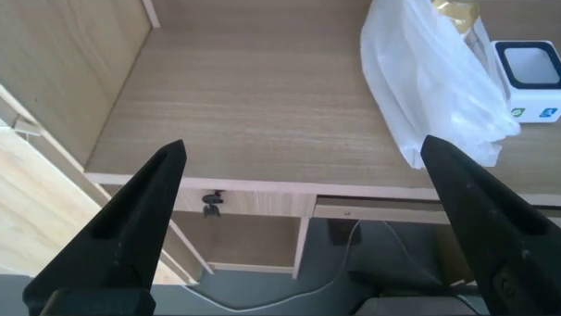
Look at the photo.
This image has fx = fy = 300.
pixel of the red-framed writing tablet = not in frame
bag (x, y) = (432, 82)
